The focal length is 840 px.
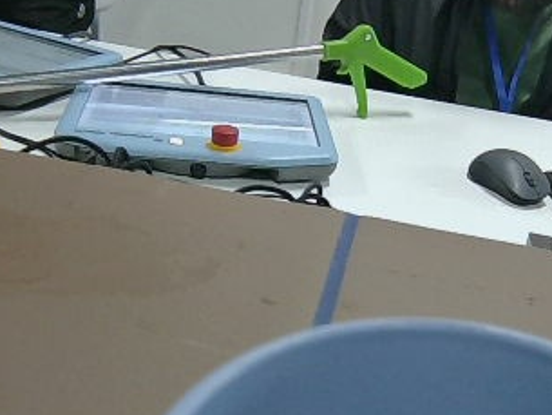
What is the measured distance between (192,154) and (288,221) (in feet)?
0.979

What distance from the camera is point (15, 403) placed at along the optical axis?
37.5cm

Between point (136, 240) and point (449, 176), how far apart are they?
0.537 m

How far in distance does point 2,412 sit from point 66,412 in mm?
26

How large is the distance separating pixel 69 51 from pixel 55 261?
0.687 m

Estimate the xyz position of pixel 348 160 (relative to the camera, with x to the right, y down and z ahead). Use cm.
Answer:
(8.5, -5.5, 97.6)

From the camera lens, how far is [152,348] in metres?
0.424

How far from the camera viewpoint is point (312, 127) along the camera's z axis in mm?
974

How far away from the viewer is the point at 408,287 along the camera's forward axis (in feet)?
1.678

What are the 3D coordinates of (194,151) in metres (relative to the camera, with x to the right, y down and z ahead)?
(-0.082, -0.057, 0.864)

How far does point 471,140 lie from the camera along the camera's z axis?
1.105m

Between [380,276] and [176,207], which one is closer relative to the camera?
[380,276]

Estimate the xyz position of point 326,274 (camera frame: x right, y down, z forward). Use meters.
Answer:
(0.031, 0.042, 0.517)

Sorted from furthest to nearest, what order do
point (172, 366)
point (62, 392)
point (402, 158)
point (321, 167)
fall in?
point (402, 158) > point (321, 167) > point (172, 366) > point (62, 392)

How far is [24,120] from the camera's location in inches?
37.52

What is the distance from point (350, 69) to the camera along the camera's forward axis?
3.630ft

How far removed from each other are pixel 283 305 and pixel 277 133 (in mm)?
484

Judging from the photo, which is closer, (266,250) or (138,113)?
(266,250)

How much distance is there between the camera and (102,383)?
394 mm

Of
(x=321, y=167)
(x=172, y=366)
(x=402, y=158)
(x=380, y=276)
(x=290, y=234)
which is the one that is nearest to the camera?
(x=172, y=366)

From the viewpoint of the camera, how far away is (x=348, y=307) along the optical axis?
48.3 cm

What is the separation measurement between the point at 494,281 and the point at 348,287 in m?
0.102

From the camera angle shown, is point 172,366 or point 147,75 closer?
point 172,366
